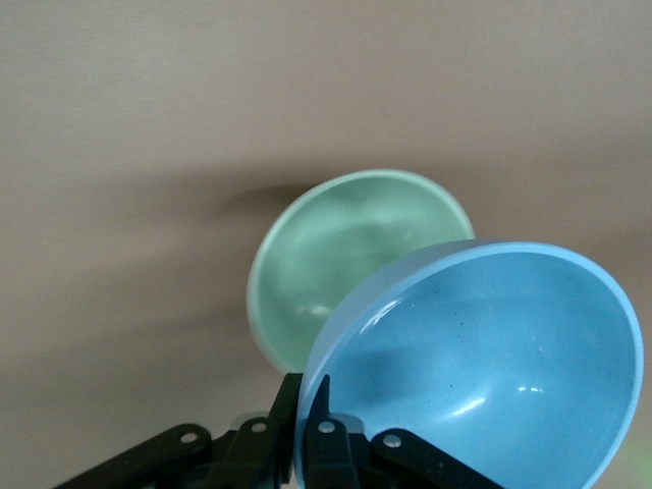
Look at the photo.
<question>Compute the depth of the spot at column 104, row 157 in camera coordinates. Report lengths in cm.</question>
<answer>22 centimetres</answer>
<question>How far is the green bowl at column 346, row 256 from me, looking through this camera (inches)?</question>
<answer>11 inches</answer>
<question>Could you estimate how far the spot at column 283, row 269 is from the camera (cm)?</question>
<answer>25 centimetres</answer>
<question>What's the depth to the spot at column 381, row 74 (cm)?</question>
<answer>24 centimetres</answer>
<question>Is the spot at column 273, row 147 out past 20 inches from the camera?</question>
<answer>Nope</answer>
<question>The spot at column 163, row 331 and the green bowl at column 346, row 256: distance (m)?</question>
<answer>0.13 metres</answer>
